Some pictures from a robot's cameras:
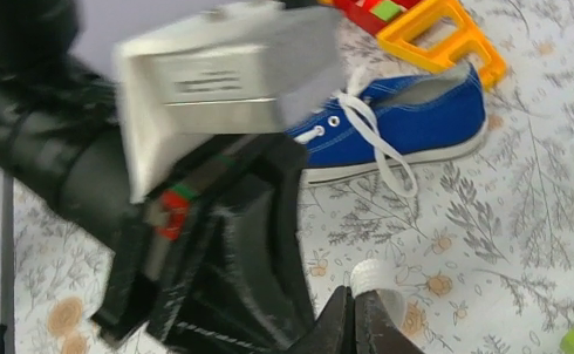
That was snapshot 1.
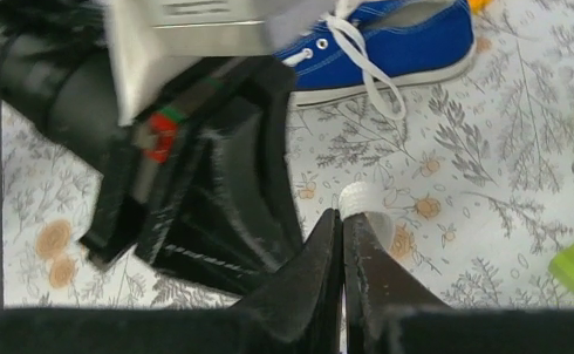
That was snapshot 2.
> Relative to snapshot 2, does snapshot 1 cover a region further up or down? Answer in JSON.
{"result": "up"}
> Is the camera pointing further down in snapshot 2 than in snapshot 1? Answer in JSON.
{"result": "yes"}
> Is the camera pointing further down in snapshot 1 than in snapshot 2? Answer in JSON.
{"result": "no"}
